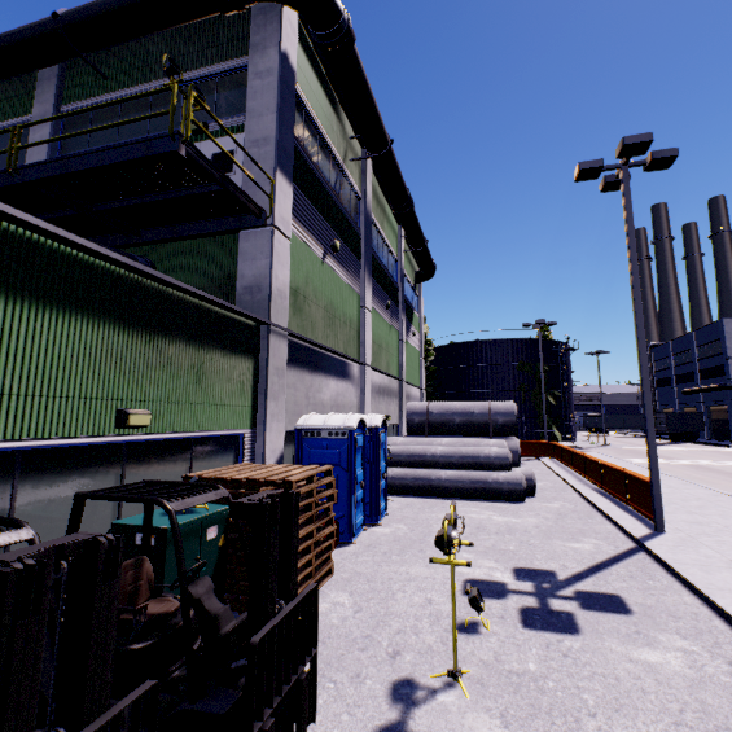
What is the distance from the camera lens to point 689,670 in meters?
4.94

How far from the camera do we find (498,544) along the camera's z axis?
9707 millimetres

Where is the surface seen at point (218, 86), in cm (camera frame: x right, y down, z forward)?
(-423, -802, 1163)

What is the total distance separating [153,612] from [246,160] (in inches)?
402

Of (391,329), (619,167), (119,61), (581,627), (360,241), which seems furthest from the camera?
(391,329)

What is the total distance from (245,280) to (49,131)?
9235 mm

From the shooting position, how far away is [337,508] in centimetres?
991

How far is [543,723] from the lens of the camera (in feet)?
13.4

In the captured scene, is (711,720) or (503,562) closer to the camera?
(711,720)

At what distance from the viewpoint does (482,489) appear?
1486 centimetres

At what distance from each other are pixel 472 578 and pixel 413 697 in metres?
3.56

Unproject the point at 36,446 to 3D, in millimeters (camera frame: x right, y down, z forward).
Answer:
(-3939, 959, 5007)

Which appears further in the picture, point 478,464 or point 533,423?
point 533,423

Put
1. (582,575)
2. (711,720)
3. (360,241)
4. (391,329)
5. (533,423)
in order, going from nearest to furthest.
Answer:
(711,720)
(582,575)
(360,241)
(391,329)
(533,423)

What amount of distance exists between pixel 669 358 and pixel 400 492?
2745 inches

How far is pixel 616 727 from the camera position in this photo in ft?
13.3

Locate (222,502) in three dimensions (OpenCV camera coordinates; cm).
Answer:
(-225, 213, 657)

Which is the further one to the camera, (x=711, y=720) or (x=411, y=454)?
(x=411, y=454)

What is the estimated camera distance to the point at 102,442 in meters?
5.86

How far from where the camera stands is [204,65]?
11.7 meters

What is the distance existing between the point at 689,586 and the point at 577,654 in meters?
3.53

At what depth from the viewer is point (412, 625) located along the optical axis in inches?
236

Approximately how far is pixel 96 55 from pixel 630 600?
1992cm
